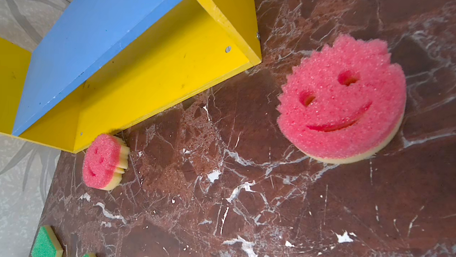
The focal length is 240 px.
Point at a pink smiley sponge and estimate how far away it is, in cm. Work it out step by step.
Location: (339, 104)
Endpoints: (312, 52), (375, 153)
Size in pixels = sqrt((375 - 312)^2 + (153 - 52)^2) = 119 px
Actual size: about 10.3 cm
Distance from the camera = focal length * actual size / size in pixels = 240 * 10.3 / 119 = 20.8 cm
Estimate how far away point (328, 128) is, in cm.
21.5
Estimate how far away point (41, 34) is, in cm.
68.9
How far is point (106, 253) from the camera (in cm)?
43.3
